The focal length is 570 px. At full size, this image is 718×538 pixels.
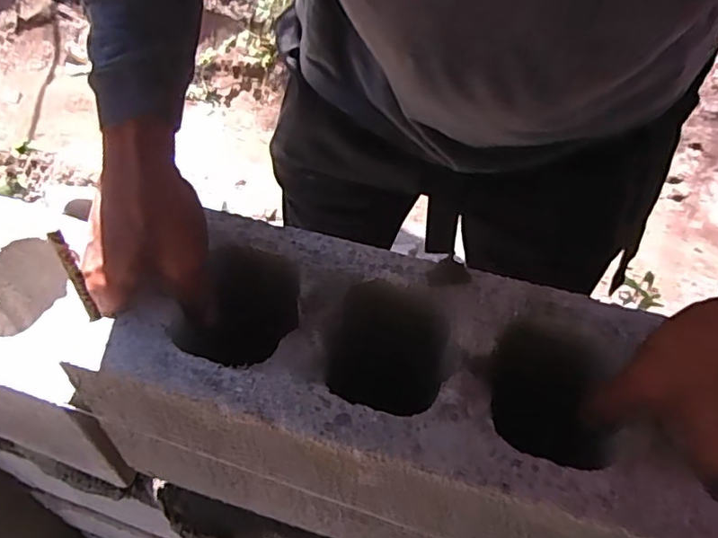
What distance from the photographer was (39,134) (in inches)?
64.02

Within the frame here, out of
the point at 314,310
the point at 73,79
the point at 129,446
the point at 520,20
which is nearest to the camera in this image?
the point at 520,20

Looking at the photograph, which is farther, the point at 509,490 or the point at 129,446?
the point at 129,446

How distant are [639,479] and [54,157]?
162.6 cm

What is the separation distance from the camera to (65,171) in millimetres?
1496

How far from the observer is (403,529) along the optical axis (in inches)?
15.40

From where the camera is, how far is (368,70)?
1.691 ft

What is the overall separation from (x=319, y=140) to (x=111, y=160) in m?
0.255

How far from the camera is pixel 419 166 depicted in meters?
0.531

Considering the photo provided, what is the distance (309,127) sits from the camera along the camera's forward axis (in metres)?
0.556

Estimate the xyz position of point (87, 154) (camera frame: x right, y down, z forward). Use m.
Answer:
(-0.749, -0.314, 1.527)

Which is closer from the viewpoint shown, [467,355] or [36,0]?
[467,355]

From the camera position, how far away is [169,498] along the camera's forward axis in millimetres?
535

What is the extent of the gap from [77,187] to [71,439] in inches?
47.86

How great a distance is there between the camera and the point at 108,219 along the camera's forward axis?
34.5 centimetres

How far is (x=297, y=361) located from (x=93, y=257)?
0.479 feet

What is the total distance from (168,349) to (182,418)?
0.151 feet

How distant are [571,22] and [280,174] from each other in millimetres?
405

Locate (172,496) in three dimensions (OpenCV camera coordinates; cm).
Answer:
(-18.3, 22.2, 53.6)

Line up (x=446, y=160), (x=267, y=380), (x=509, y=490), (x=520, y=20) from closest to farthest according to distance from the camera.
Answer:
1. (x=520, y=20)
2. (x=509, y=490)
3. (x=267, y=380)
4. (x=446, y=160)

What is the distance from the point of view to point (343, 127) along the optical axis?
0.544 m

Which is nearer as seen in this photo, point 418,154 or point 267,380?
point 267,380

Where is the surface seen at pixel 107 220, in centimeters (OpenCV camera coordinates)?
(-15.7, -3.0, 34.5)
